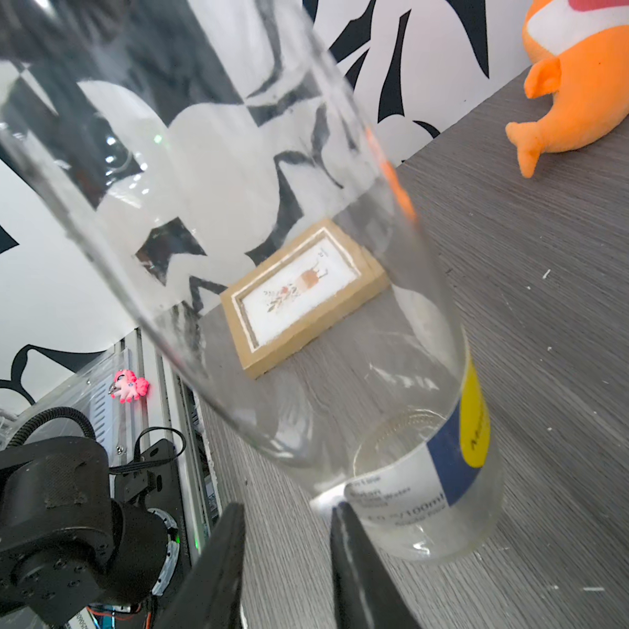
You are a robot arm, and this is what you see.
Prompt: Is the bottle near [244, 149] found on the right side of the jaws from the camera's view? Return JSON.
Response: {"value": false}

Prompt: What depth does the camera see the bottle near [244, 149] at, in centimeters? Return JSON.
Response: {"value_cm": 7.9}

